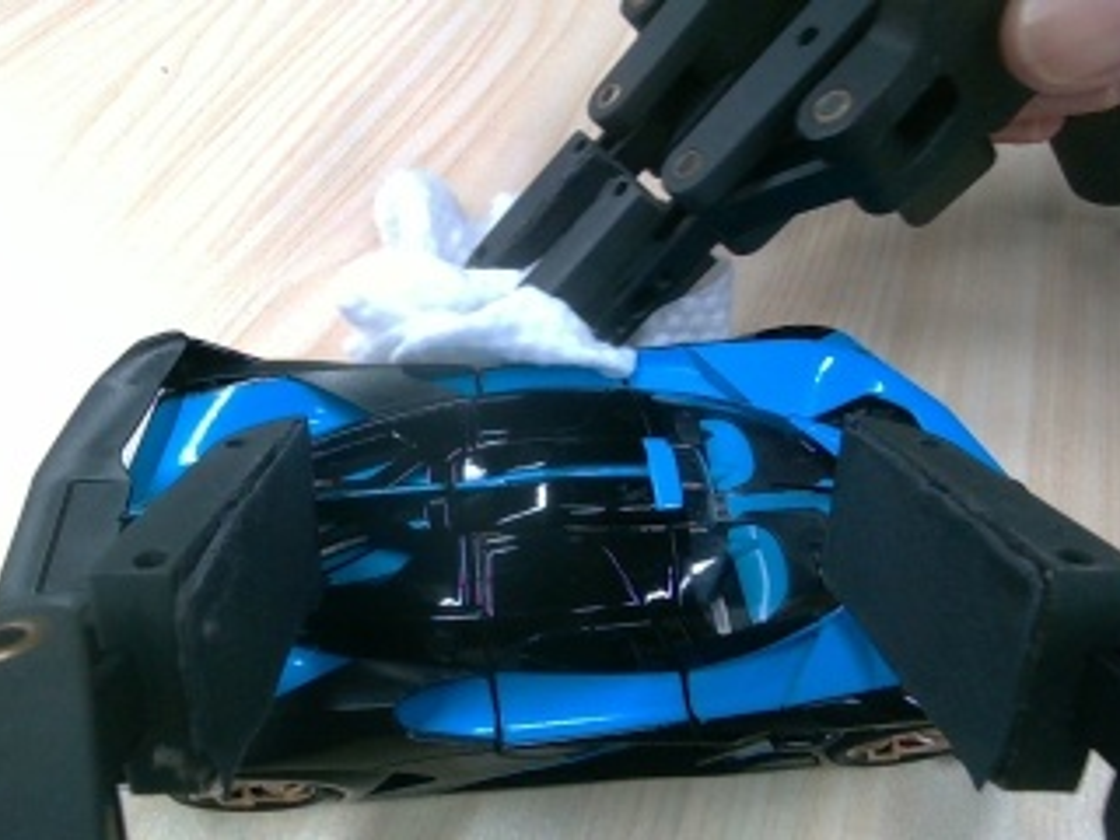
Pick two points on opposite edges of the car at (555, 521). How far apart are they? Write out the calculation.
Actual span: about 5.5 cm
Opposite edges: (550, 370), (565, 780)
Span in pixels = sqrt((565 - 550)^2 + (780 - 370)^2) = 410 px
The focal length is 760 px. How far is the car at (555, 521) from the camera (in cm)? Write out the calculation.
Depth = focal length * actual span / span in pixels = 760 * 5.5 / 410 = 10.2 cm
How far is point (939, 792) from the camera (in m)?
0.109
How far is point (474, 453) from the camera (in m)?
0.100
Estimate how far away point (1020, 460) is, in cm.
14.2
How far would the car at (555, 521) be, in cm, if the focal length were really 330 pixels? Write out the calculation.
Depth = focal length * actual span / span in pixels = 330 * 5.5 / 410 = 4.4 cm
